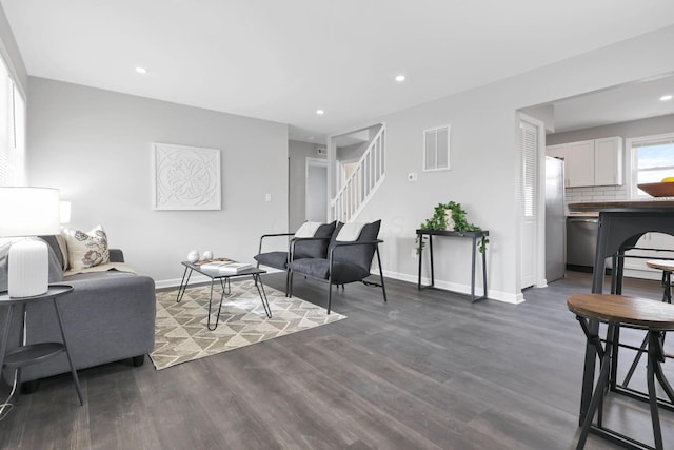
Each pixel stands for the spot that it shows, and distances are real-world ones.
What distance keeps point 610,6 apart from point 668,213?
2054 mm

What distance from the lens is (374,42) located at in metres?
2.96

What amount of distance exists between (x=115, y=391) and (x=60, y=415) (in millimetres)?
265

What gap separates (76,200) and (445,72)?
4430 mm

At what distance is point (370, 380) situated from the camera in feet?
6.59

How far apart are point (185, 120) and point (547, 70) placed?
4.44m

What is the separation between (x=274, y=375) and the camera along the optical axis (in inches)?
82.2

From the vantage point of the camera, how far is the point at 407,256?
16.1 feet

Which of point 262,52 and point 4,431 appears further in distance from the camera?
point 262,52

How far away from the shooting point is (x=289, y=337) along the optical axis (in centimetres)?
272

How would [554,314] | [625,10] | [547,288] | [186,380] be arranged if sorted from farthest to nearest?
[547,288]
[554,314]
[625,10]
[186,380]

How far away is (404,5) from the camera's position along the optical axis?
244 centimetres

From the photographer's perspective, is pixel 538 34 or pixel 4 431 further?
pixel 538 34

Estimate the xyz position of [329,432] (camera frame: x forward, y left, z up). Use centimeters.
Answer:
(154, 4, -95)

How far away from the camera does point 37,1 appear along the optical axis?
2379 millimetres

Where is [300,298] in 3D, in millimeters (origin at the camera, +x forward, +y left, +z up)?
(3861, 416, -844)

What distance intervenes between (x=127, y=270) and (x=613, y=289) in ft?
12.2

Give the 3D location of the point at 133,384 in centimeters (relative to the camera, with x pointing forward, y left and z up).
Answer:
(199, 120, -94)

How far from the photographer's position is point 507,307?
3.57 metres

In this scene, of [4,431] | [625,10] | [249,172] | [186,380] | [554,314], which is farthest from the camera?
[249,172]

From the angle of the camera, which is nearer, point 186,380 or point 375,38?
point 186,380

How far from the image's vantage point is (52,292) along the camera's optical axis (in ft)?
5.72

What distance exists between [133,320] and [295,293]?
213cm
